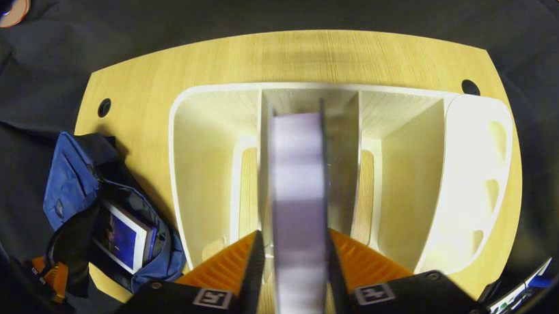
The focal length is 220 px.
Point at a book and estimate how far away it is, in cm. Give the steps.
Location: (295, 210)
Opposite edges: (271, 220), (327, 219)
Span in the image = √((327 - 271)² + (220 - 219)²) = 56 px
Physical span ≈ 3.7 cm
Depth = focal length × physical span / span in the image = 220 × 3.7 / 56 = 14.5 cm
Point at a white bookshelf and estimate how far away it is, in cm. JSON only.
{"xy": [201, 164], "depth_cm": 24.3}
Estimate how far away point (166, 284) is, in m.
0.064
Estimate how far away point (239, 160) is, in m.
0.340
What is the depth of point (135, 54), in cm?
39.3
